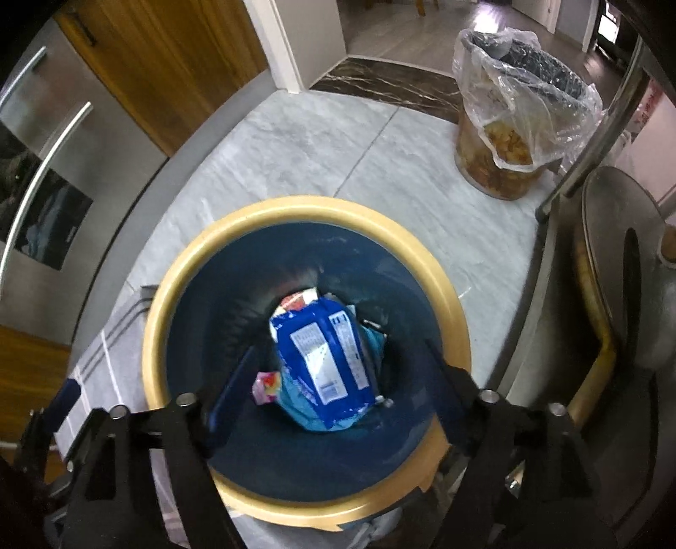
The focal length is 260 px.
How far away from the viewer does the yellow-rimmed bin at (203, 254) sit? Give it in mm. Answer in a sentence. In this image, the depth of the yellow-rimmed bin at (203, 254) is roughly 203 millimeters.
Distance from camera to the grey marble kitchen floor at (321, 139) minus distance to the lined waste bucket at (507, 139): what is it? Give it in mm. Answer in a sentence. In this image, the grey marble kitchen floor at (321, 139) is behind the lined waste bucket at (507, 139) by roughly 272 millimeters.
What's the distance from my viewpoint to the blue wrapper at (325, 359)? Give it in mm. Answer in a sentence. From the viewpoint of this photo, the blue wrapper at (325, 359) is 318 millimeters away.
